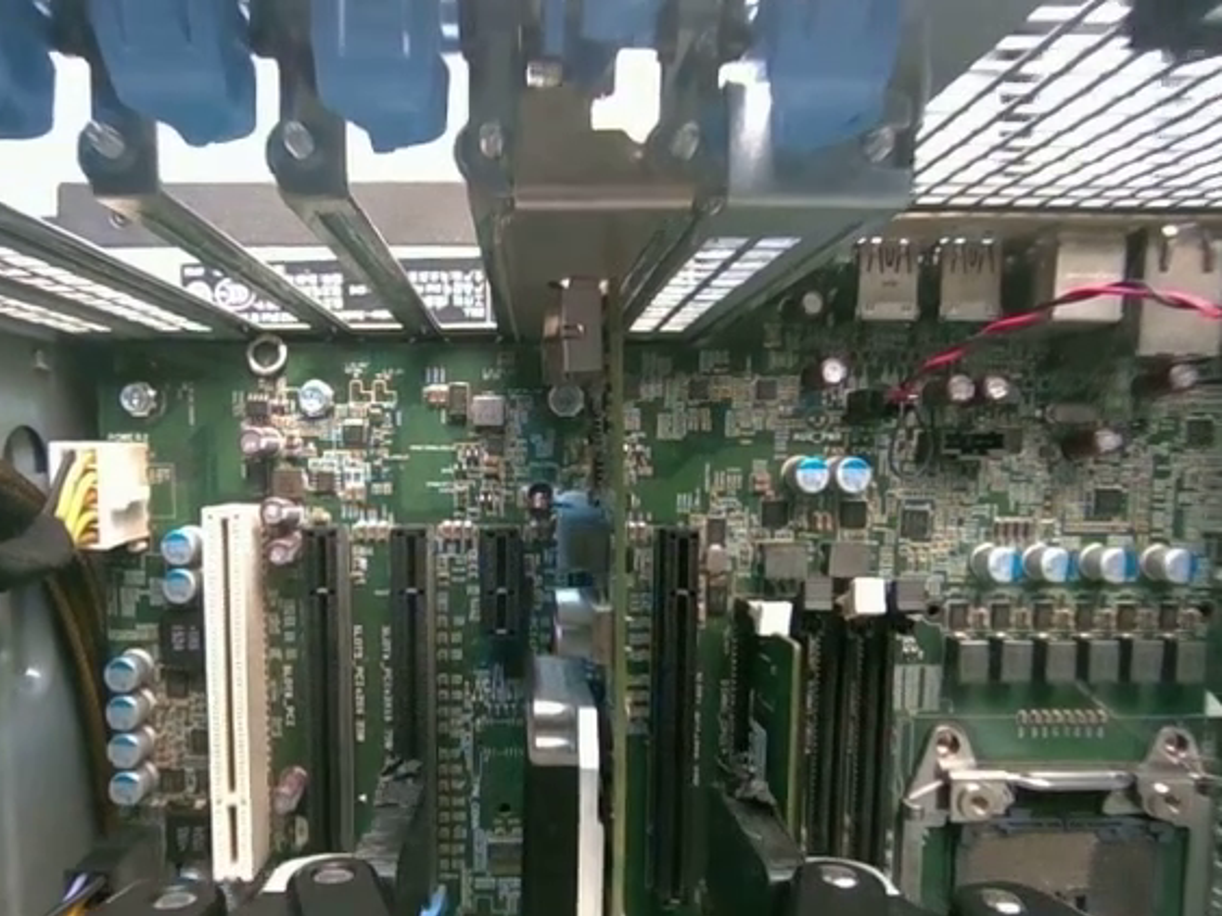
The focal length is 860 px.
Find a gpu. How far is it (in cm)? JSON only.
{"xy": [565, 806], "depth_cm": 13.5}
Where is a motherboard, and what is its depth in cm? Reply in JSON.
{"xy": [919, 500], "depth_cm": 20.1}
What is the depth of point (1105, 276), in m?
0.170
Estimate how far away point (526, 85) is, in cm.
8.8
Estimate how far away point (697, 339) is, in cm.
19.5
